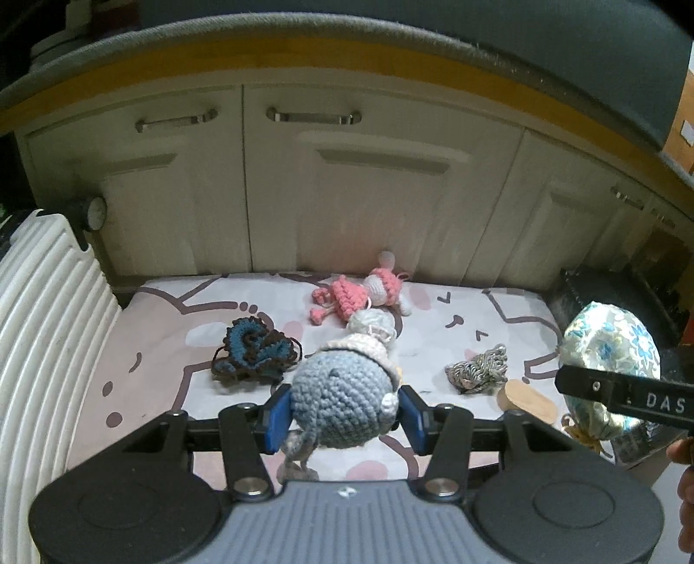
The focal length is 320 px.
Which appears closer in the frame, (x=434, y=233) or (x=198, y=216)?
(x=198, y=216)

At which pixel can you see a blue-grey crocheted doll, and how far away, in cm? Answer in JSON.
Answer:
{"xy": [343, 401], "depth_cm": 12.4}

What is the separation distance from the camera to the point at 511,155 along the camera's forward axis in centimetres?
34.8

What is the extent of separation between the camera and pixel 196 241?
0.428 metres

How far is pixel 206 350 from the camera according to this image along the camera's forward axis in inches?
15.17

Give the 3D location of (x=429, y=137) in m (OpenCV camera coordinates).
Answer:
(0.100, -0.215, 0.337)

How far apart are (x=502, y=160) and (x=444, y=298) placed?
0.232m

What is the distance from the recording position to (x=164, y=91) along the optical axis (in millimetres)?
250

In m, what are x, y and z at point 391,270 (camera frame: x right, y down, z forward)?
(0.067, -0.068, 0.474)

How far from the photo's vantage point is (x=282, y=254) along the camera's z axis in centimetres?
46.5

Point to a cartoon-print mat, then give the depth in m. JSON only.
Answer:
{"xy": [434, 313], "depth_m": 0.478}

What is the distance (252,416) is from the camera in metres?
0.106

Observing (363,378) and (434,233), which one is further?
(434,233)

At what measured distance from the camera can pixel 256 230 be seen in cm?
42.8

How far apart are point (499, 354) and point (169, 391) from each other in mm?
425

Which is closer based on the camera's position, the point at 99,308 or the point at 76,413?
the point at 76,413

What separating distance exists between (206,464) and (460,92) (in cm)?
47.7

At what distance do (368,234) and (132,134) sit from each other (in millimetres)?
353

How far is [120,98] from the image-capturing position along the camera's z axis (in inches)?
9.36
